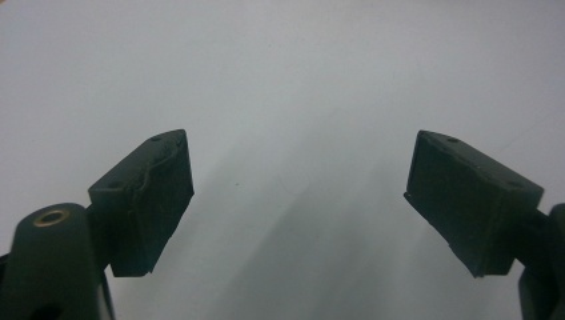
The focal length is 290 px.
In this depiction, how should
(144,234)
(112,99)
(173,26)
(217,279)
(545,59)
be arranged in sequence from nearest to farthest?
(144,234)
(217,279)
(545,59)
(112,99)
(173,26)

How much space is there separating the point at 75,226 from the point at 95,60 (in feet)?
0.674

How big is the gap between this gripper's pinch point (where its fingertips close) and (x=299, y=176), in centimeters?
3.5

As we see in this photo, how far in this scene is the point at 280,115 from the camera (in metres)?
0.162

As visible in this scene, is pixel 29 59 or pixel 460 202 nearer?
pixel 460 202

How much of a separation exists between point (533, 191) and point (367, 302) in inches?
2.69

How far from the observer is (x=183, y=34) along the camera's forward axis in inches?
8.56

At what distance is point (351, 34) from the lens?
0.186 m

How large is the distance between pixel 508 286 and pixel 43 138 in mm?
256

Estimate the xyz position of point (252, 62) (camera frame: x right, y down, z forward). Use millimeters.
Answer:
(-20, -64, 188)

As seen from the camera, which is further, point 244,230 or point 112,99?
point 112,99

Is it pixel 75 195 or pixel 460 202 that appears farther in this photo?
pixel 75 195

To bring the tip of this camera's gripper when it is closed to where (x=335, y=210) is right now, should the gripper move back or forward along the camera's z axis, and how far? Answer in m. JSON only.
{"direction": "forward", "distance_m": 0.021}

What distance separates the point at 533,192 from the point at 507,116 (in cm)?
9.4

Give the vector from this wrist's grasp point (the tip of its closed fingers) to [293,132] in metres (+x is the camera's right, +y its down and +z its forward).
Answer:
(0.001, -0.010, 0.046)

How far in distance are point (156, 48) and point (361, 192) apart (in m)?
0.182

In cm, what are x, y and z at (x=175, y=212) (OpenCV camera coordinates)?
(-3.2, 1.6, 8.6)

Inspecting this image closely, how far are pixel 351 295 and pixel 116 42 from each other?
0.244 m

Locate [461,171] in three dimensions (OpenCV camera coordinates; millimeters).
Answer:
(48, 3, 77)

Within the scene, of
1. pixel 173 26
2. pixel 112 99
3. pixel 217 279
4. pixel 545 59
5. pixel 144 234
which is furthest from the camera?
pixel 173 26

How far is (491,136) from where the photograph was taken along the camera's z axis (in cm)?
13.5

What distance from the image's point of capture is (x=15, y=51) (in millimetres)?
246

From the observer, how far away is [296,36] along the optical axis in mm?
194

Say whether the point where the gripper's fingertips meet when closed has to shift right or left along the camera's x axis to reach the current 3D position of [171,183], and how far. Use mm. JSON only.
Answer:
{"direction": "left", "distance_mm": 37}

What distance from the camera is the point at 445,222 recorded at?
84 millimetres

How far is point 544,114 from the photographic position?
0.446 ft

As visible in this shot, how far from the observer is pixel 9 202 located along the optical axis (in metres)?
0.161
